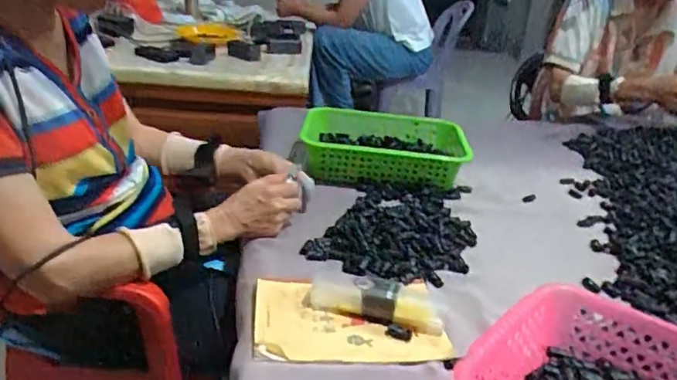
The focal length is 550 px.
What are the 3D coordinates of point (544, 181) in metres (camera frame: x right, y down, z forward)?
(0.397, -0.016, 1.058)

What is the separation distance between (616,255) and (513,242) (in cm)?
14.9

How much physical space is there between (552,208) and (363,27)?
1.667 metres

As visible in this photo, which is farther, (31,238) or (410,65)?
(410,65)

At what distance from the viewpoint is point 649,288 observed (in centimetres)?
73.2

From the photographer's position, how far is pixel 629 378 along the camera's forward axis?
0.493 meters

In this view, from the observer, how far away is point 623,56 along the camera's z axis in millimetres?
1387

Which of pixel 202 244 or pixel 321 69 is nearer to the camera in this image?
pixel 202 244

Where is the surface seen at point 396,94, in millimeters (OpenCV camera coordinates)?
(306, -500, 2875)

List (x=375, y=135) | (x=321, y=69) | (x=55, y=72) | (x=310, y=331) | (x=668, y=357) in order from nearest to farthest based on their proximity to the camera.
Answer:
(x=668, y=357) → (x=310, y=331) → (x=55, y=72) → (x=375, y=135) → (x=321, y=69)

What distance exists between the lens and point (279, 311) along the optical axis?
2.028 feet

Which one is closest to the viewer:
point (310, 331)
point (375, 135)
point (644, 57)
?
point (310, 331)

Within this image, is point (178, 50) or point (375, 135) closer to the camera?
point (375, 135)

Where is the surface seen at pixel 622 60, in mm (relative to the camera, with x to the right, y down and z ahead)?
(726, -331, 1402)

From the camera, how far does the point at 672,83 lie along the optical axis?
1.333 metres

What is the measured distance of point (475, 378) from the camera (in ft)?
1.406

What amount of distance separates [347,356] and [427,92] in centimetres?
244.4

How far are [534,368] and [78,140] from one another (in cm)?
58.7

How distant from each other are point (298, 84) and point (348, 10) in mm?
703

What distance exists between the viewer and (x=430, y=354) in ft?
1.909

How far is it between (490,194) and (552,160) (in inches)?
10.48

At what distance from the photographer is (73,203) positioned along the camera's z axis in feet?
2.347

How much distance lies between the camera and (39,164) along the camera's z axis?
64.9 centimetres
